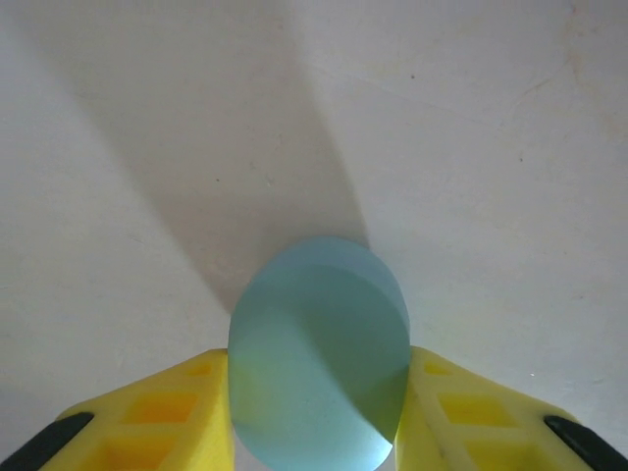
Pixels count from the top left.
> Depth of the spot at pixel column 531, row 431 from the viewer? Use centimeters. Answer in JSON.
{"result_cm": 6.0}
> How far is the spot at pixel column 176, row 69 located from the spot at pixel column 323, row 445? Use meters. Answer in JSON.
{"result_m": 0.096}
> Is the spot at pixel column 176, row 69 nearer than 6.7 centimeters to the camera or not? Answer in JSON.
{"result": false}
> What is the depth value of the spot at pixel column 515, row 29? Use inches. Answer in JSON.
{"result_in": 3.2}
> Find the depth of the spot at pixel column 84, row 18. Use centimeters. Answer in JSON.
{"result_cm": 9.6}
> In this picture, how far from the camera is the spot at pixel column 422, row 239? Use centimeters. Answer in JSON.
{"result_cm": 9.8}
